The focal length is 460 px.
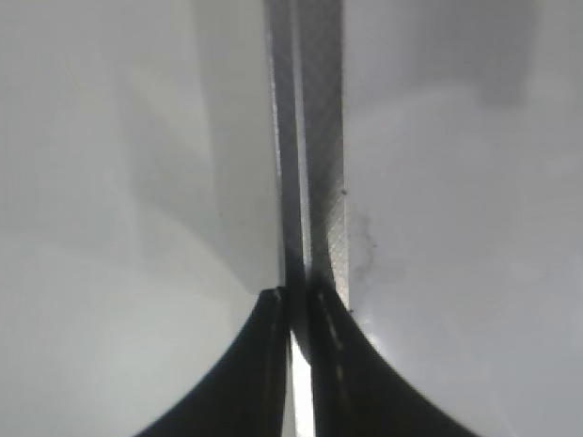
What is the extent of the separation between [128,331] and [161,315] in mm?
13

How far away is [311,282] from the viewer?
13.2cm

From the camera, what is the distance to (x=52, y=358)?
0.166 m

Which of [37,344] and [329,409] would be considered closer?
[329,409]

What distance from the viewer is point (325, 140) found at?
0.413 ft

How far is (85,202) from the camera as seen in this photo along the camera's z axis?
0.477ft

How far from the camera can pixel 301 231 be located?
0.130 meters

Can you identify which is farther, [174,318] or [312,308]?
[174,318]

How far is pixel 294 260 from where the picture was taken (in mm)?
132

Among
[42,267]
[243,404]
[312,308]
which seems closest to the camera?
[243,404]

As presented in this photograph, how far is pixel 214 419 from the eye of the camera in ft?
0.220

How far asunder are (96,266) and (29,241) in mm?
22

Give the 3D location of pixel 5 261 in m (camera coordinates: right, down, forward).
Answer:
(-0.093, 0.014, 0.152)

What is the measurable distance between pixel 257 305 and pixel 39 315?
0.095 m

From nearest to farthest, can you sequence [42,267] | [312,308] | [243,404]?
[243,404] < [312,308] < [42,267]

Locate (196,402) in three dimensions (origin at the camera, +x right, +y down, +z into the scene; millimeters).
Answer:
(-14, 28, 72)

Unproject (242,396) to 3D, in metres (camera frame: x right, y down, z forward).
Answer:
(-0.008, 0.028, 0.074)

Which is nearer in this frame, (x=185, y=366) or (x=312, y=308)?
(x=312, y=308)

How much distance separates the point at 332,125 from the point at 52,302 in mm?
111

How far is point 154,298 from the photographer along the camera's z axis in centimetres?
15.8

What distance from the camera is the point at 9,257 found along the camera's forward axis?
0.151 metres

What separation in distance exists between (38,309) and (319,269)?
0.098 meters
